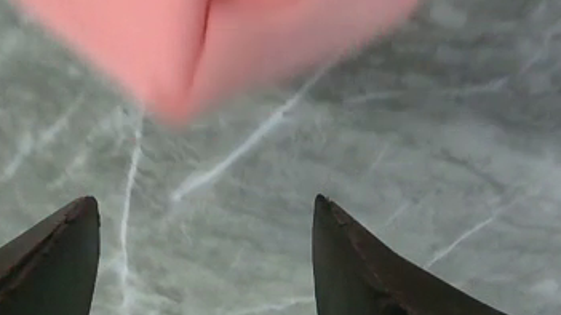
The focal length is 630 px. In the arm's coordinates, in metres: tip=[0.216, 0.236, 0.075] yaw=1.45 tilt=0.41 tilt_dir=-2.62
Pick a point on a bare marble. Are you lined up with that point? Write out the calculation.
Bare marble: at (526, 138)
Going straight down, the gripper lands at: (259, 92)
Gap right in the image: about 0.081 m
Gap up in the image: about -0.006 m
Image right, in the arm's axes = (cos(yaw), sin(yaw)) = (cos(1.45), sin(1.45)) = (0.121, 0.993)
Image up, in the arm's axes = (-sin(yaw), cos(yaw)) = (-0.993, 0.121)
Move = gap right * image right + gap up * image up = 0.081 * (0.121, 0.993) + (-0.006) * (-0.993, 0.121) = (0.016, 0.080) m
New position = tip + move = (0.216, 0.236) + (0.016, 0.080) = (0.232, 0.316) m
Length of the move = sqrt(0.016^2 + 0.080^2) = 0.082 m
Lined up (within 0.02 m)? 0.082 >= 0.02, so no
